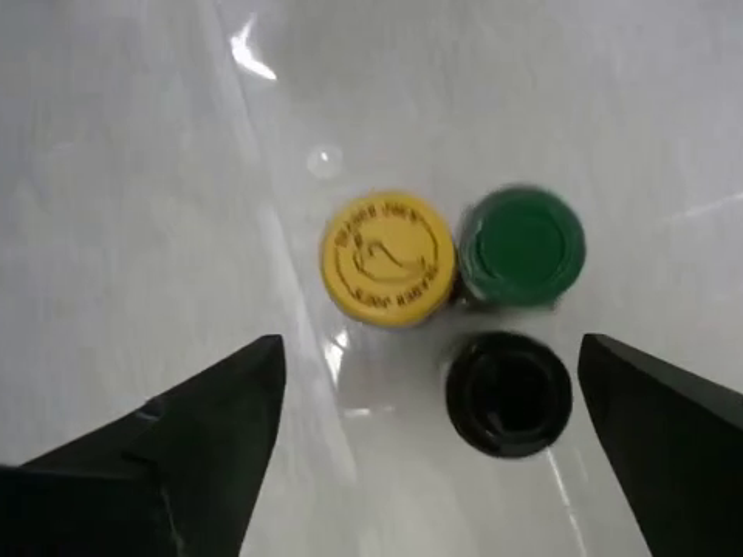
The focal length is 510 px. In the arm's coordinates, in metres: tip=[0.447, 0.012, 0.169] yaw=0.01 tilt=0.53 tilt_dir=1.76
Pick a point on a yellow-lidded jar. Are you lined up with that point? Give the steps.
Yellow-lidded jar: at (389, 257)
Going straight down, the gripper lands at: (446, 361)
Offset right in the image ≈ -0.020 m
Offset up in the image ≈ 0.037 m
Image right, in the arm's axes = (cos(yaw), sin(yaw)) = (cos(0.01), sin(0.01)) = (1.000, 0.010)
Image up, in the arm's axes = (-sin(yaw), cos(yaw)) = (-0.010, 1.000)
Move = offset right · image right + offset up · image up = -0.020 · (1.000, 0.010) + 0.037 · (-0.010, 1.000) = (-0.020, 0.037) m
Goal = tip + move = (0.447, 0.012) + (-0.020, 0.037) = (0.427, 0.049) m
Distance to move = √((-0.020)² + 0.037²) = 0.042 m
Lined up (within 0.02 m)? 0.042 ≥ 0.02, so no
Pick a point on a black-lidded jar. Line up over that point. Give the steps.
Black-lidded jar: at (508, 393)
Going straight down, the gripper lands at: (446, 361)
Offset right in the image ≈ 0.022 m
Offset up in the image ≈ -0.011 m
Image right, in the arm's axes = (cos(yaw), sin(yaw)) = (cos(0.01), sin(0.01)) = (1.000, 0.010)
Image up, in the arm's axes = (-sin(yaw), cos(yaw)) = (-0.010, 1.000)
Move = offset right · image right + offset up · image up = 0.022 · (1.000, 0.010) + (-0.011) · (-0.010, 1.000) = (0.022, -0.011) m
Goal = tip + move = (0.447, 0.012) + (0.022, -0.011) = (0.469, 0.001) m
Distance to move = √(0.022² + (-0.011)²) = 0.025 m
Lined up already (within 0.02 m)? 0.025 ≥ 0.02, so no
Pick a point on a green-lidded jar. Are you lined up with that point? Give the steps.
Green-lidded jar: at (520, 246)
Going straight down, the gripper lands at: (446, 361)
Offset right in the image ≈ 0.026 m
Offset up in the image ≈ 0.041 m
Image right, in the arm's axes = (cos(yaw), sin(yaw)) = (cos(0.01), sin(0.01)) = (1.000, 0.010)
Image up, in the arm's axes = (-sin(yaw), cos(yaw)) = (-0.010, 1.000)
Move = offset right · image right + offset up · image up = 0.026 · (1.000, 0.010) + 0.041 · (-0.010, 1.000) = (0.026, 0.041) m
Goal = tip + move = (0.447, 0.012) + (0.026, 0.041) = (0.473, 0.053) m
Distance to move = √(0.026² + 0.041²) = 0.049 m
Lined up (within 0.02 m)? 0.049 ≥ 0.02, so no
